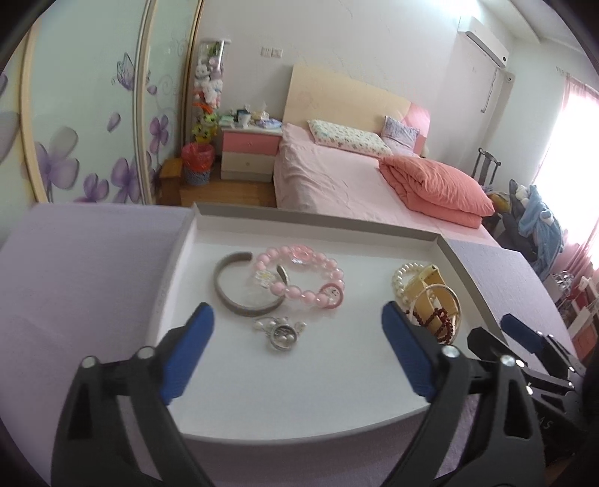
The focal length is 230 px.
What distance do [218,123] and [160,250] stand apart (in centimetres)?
176.5

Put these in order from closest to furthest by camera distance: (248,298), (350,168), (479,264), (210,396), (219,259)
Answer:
(210,396)
(248,298)
(219,259)
(479,264)
(350,168)

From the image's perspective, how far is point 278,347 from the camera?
0.160 m

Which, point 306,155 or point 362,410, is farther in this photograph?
point 306,155

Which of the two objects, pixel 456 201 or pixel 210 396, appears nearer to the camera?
pixel 210 396

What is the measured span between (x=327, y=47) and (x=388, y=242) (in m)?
2.029

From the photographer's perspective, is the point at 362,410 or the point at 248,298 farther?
the point at 248,298

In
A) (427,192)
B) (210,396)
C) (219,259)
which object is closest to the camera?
(210,396)

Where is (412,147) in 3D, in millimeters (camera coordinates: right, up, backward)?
(1124, 960, -1934)

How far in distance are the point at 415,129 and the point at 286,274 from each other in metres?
2.350

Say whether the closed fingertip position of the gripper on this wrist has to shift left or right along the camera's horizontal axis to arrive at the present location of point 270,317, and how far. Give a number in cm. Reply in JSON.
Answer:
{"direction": "left", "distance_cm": 2.3}

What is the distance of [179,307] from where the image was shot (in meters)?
0.163

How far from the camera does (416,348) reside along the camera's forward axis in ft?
0.242

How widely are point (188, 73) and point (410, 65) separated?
2035mm

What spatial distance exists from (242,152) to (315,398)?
1791 millimetres

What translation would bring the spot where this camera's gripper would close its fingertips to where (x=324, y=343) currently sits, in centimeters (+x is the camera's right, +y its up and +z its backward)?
(2.1, -4.5, -4.2)

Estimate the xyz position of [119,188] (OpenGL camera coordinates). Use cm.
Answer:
(-92.9, 28.7, -90.0)

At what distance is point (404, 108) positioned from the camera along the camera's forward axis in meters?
1.801

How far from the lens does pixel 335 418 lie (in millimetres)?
125

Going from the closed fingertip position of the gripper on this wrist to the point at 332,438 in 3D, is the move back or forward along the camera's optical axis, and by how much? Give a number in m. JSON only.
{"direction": "back", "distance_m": 0.040}

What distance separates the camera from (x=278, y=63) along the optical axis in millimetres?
1483

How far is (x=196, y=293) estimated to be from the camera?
0.178 metres

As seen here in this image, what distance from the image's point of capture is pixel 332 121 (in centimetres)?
183.7

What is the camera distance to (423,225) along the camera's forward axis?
104.4cm

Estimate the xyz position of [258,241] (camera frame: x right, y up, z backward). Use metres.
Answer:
(-0.042, 0.003, -0.238)

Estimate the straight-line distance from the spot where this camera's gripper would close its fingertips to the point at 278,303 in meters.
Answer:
0.057

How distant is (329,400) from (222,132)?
1.804 m
